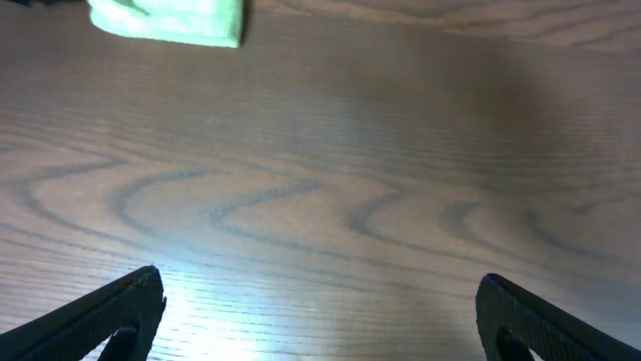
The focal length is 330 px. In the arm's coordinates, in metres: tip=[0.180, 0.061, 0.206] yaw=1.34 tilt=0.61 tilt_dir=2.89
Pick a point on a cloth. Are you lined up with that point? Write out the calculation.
Cloth: pixel (190, 21)
Going straight down, the gripper lands at: (315, 257)
Gap right in the picture ≈ -0.134 m
Gap up in the picture ≈ 0.242 m
Picture right, in the arm's axes = (cos(yaw), sin(yaw)) = (cos(1.34), sin(1.34)) = (0.229, 0.973)
Picture up, in the arm's axes = (-sin(yaw), cos(yaw)) = (-0.973, 0.229)
Move = gap right · picture right + gap up · picture up = -0.134 · (0.229, 0.973) + 0.242 · (-0.973, 0.229) = (-0.266, -0.075) m
New position = tip + move = (0.180, 0.061) + (-0.266, -0.075) = (-0.086, -0.014) m
Length of the move = √((-0.266)² + (-0.075)²) = 0.276 m
Lined up (within 0.02 m)? 0.276 ≥ 0.02, so no
